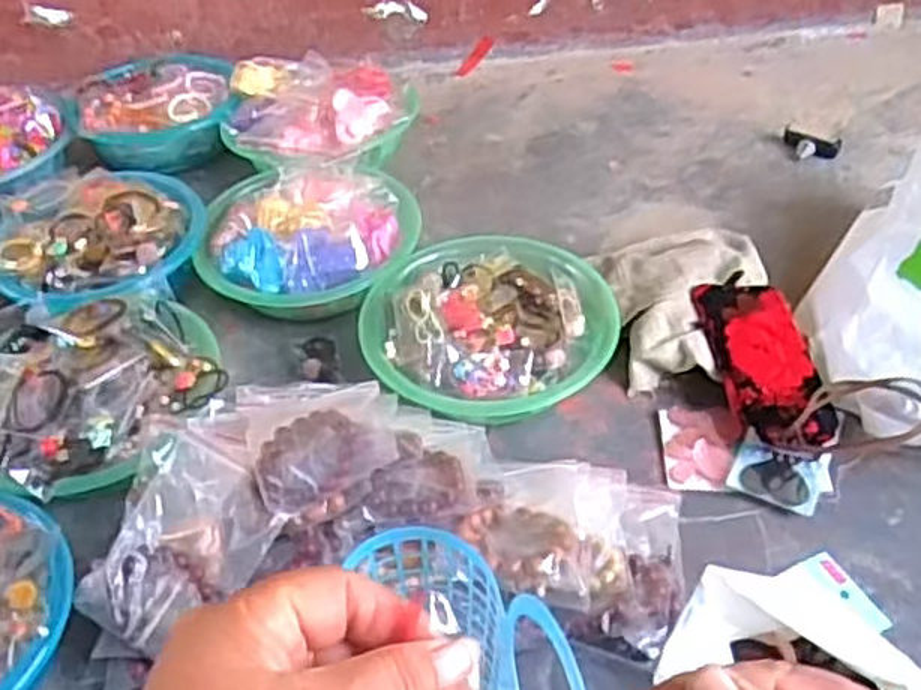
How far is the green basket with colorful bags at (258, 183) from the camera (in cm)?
103.7
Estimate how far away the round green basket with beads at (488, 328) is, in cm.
93.6
